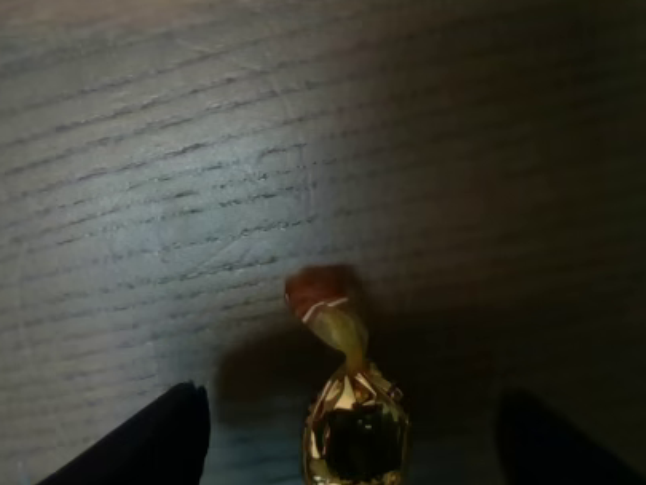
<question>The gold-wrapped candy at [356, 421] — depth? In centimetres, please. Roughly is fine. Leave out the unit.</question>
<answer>9</answer>
